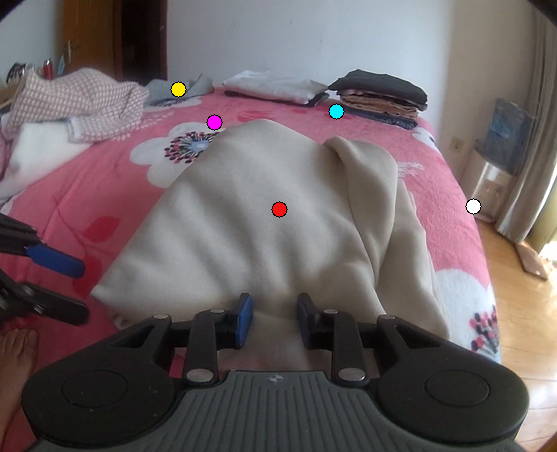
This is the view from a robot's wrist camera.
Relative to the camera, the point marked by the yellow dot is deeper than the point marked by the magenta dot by 177 millimeters.
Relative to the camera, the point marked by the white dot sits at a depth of 1231 millimeters.
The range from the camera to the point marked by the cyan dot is 657 millimeters.
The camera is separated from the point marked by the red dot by 172 millimeters.
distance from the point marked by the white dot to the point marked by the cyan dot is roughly 1185 millimeters
